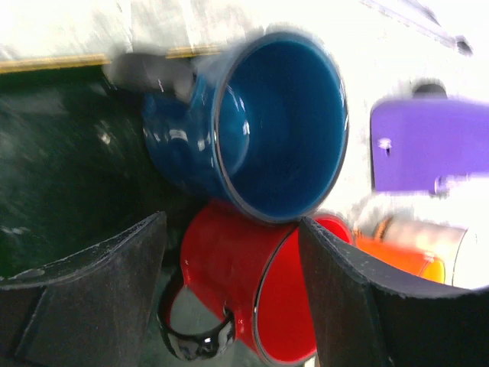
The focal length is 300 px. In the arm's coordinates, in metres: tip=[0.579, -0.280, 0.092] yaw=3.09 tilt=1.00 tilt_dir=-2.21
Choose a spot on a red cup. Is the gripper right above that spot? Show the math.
Red cup: at (240, 264)
Going straight down, the gripper lands at: (231, 220)
Offset right in the image: about 0.004 m
Offset up in the image: about -0.023 m
Image right, in the arm's axes = (cos(yaw), sin(yaw)) = (cos(3.09), sin(3.09)) = (-0.999, 0.052)
Image up, in the arm's axes = (-sin(yaw), cos(yaw)) = (-0.052, -0.999)
Move = offset right * image right + offset up * image up = 0.004 * (-0.999, 0.052) + (-0.023) * (-0.052, -0.999) = (-0.003, 0.023) m
New position = tip + move = (0.579, -0.280) + (-0.003, 0.023) = (0.576, -0.257) m
Distance to move = sqrt((-0.003)^2 + 0.023^2) = 0.023 m
Lined up (within 0.02 m)? 0.023 >= 0.02, so no
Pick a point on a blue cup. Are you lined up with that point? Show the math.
Blue cup: at (247, 121)
Going straight down, the gripper lands at: (231, 220)
Offset right in the image: about 0.050 m
Offset up in the image: about 0.056 m
Image right, in the arm's axes = (cos(yaw), sin(yaw)) = (cos(3.09), sin(3.09)) = (-0.999, 0.052)
Image up, in the arm's axes = (-sin(yaw), cos(yaw)) = (-0.052, -0.999)
Move = offset right * image right + offset up * image up = 0.050 * (-0.999, 0.052) + 0.056 * (-0.052, -0.999) = (-0.053, -0.053) m
New position = tip + move = (0.579, -0.280) + (-0.053, -0.053) = (0.526, -0.333) m
Distance to move = sqrt((-0.053)^2 + (-0.053)^2) = 0.075 m
Lined up (within 0.02 m)? 0.075 >= 0.02, so no
